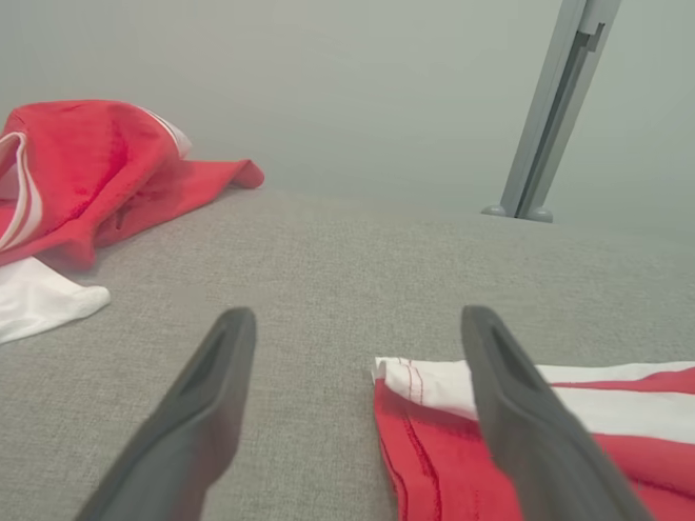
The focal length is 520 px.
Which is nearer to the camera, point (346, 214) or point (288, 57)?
point (346, 214)

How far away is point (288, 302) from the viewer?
11.74 inches

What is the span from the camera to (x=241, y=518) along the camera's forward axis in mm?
194

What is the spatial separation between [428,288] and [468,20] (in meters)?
0.446

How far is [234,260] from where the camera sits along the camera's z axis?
0.331 m

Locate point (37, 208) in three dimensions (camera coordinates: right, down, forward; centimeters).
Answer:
(-16.3, -2.7, 27.8)

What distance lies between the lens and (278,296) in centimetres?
30.3

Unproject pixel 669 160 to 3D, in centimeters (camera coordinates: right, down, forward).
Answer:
(46.1, -14.3, 72.5)

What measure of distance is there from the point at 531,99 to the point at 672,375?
503mm

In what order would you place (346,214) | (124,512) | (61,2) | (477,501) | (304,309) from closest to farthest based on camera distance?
(124,512)
(477,501)
(304,309)
(346,214)
(61,2)

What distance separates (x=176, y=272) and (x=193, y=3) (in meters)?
0.451

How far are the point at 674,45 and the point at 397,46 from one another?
35.7 centimetres

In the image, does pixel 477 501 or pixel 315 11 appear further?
pixel 315 11

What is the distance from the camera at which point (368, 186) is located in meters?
0.750

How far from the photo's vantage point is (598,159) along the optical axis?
732mm

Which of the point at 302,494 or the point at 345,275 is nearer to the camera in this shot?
the point at 302,494

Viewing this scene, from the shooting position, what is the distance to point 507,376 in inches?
3.31

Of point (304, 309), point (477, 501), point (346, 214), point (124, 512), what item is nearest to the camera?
point (124, 512)

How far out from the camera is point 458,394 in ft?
0.735

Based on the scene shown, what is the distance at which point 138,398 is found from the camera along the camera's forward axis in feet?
0.765

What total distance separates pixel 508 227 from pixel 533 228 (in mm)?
25

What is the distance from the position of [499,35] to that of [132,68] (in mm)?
467

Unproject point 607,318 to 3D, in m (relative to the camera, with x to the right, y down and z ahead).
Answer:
(0.163, 0.037, 0.322)
